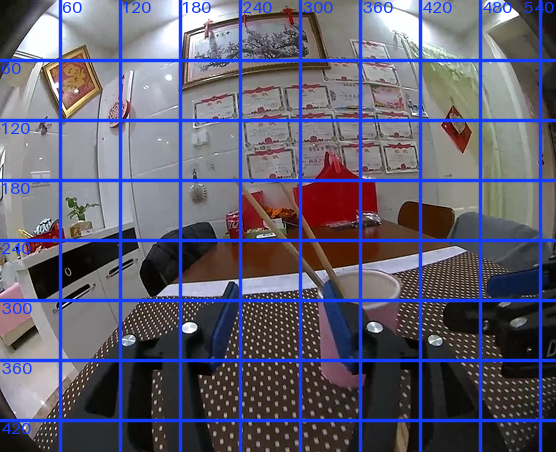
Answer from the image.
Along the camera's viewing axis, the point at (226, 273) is 52 cm out.
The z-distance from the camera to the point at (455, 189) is 106 cm.
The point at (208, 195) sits 108 cm from the camera.
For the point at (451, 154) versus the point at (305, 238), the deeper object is the point at (451, 154).
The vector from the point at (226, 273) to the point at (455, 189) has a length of 149 cm.
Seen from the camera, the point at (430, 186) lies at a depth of 105 cm.
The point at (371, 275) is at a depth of 19 cm.
